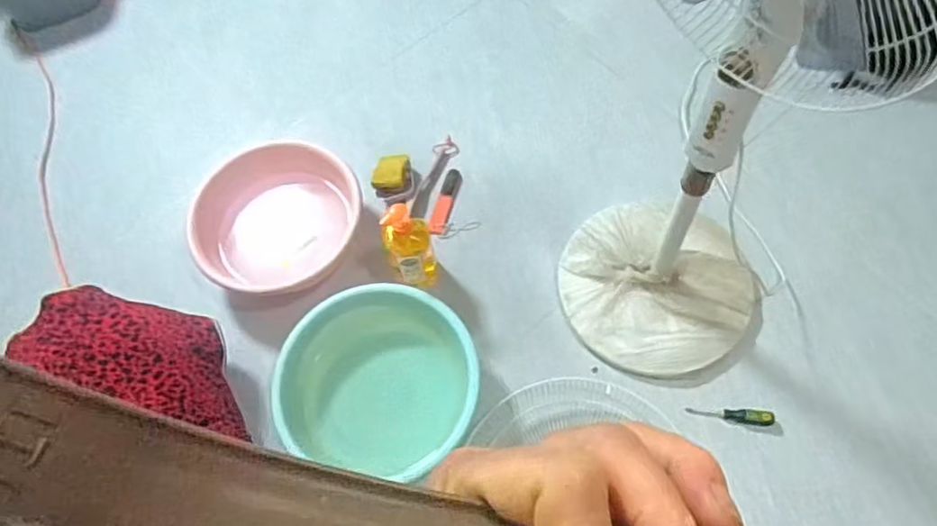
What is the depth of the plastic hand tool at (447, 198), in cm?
151.8
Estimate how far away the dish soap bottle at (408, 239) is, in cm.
132.3
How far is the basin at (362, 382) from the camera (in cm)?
127.1
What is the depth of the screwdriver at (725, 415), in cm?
125.1
